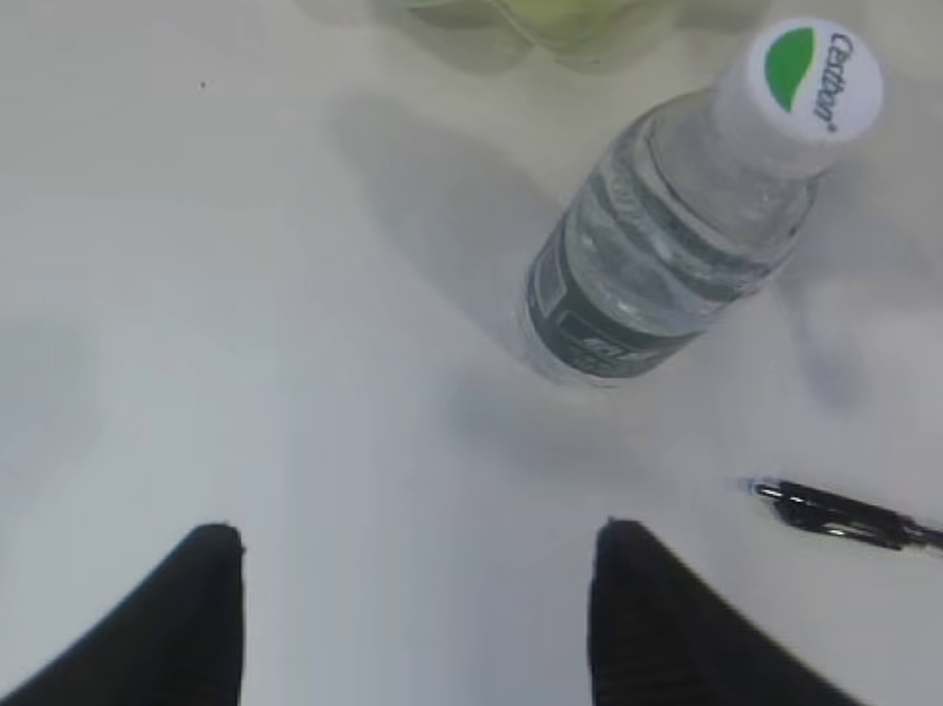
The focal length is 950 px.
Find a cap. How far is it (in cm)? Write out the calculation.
Position in the image: (805, 93)
Endpoints: (751, 45), (844, 148)
Apparent size = √((844 − 751)² + (148 − 45)²) = 139 px
Physical size ≈ 2.9 cm
Depth = focal length × physical size / apparent size = 950 × 2.9 / 139 = 19.8 cm
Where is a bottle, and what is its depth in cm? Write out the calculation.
Position in the image: (693, 209)
Endpoints: (631, 126), (769, 274)
Apparent size = √((769 − 631)² + (274 − 126)²) = 202 px
Physical size ≈ 5.4 cm
Depth = focal length × physical size / apparent size = 950 × 5.4 / 202 = 25.4 cm
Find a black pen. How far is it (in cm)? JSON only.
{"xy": [808, 508], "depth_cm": 35.1}
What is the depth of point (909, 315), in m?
0.38
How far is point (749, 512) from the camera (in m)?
0.35
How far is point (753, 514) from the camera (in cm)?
35.3
